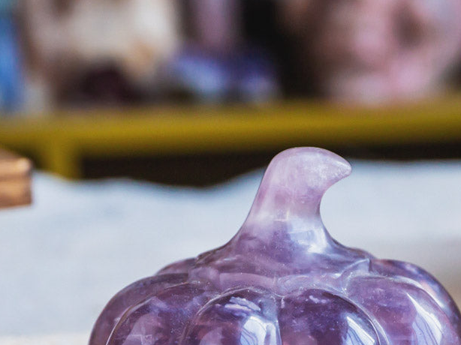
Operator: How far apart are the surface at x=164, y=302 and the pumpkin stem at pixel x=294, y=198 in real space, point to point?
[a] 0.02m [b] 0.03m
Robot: b
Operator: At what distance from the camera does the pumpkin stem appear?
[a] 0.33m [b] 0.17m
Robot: a
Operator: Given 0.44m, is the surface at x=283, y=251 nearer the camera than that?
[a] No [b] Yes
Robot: b
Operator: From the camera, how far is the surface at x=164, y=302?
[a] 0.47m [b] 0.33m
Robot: b
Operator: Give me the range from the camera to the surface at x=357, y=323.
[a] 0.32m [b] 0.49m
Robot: a
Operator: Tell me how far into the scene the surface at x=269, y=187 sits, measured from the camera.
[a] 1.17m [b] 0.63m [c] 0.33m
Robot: c
